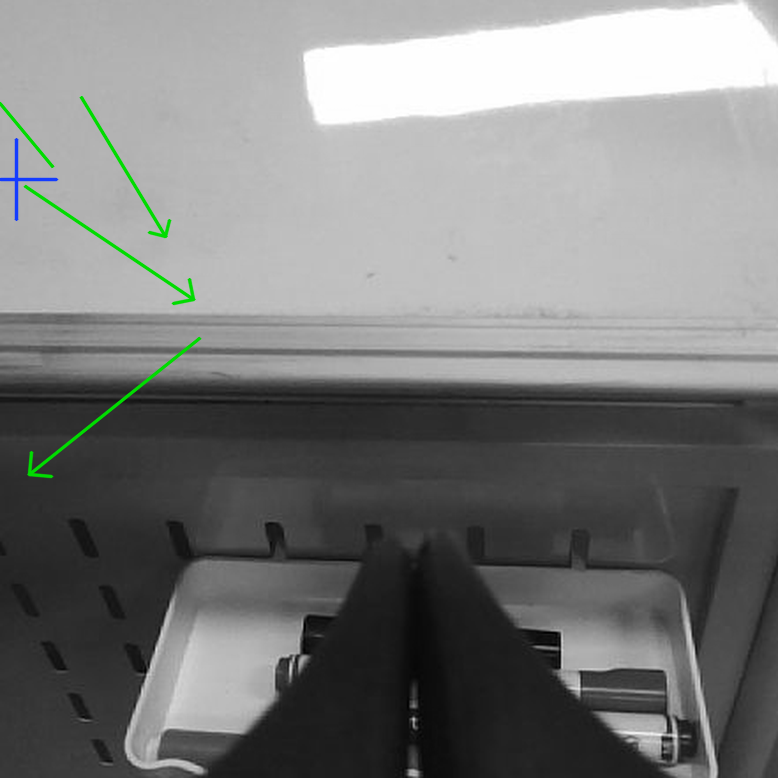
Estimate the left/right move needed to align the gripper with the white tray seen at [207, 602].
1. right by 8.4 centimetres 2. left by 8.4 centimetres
2.
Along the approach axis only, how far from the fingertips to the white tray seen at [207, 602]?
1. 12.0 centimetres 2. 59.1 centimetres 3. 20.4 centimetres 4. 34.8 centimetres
3.
